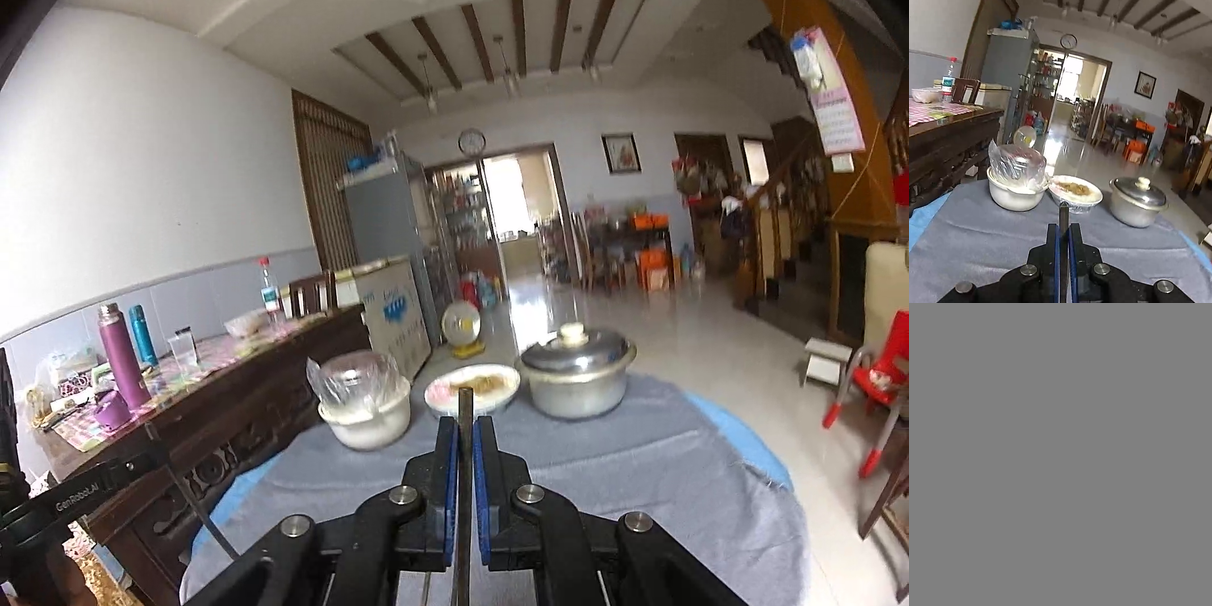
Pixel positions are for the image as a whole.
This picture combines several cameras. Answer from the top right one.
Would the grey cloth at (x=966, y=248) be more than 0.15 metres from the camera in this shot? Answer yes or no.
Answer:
Yes
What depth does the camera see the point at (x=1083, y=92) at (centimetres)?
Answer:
Approximately 481.1 centimetres.
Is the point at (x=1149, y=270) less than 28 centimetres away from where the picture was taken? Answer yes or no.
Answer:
No
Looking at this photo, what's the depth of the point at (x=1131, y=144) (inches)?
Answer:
Around 164.0 inches.
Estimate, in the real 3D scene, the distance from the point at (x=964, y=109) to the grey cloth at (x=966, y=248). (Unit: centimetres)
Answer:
About 52.1 centimetres.
